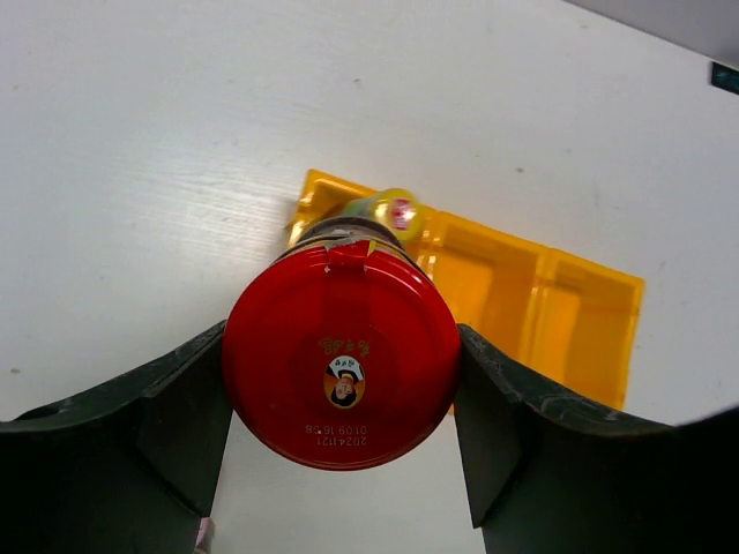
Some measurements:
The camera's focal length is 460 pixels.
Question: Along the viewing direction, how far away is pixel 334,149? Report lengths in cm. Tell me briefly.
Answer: Around 45.5 centimetres.

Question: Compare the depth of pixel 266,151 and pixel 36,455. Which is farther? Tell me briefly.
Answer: Pixel 266,151.

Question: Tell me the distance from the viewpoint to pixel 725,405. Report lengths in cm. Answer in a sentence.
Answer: Its depth is about 59.3 centimetres.

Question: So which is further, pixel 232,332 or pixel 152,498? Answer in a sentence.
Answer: Pixel 232,332 is more distant.

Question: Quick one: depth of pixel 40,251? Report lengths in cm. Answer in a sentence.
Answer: That's 38.1 centimetres.

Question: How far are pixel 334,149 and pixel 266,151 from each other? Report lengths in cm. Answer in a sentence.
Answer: I get 6.8 centimetres.

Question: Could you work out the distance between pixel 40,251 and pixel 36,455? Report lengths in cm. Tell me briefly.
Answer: Roughly 40.1 centimetres.

